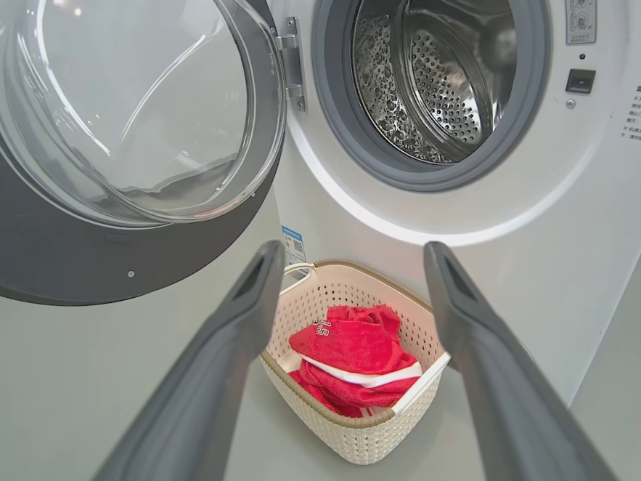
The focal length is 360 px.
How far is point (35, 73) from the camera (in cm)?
28.3
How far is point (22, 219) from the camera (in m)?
0.300
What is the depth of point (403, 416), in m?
0.438
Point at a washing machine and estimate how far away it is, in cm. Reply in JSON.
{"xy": [461, 93], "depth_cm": 42.7}
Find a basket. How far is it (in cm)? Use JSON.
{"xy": [338, 283], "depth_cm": 63.6}
